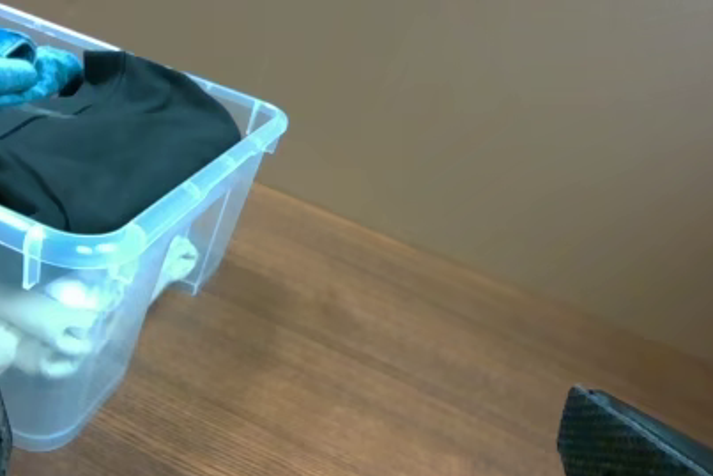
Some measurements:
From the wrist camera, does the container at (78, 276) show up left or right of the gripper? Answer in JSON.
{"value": "left"}

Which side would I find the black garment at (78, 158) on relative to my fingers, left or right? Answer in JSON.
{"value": "left"}

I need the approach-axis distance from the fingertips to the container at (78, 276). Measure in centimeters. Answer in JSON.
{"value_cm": 12.3}

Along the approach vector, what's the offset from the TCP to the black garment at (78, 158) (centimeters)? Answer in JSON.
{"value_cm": 22.1}

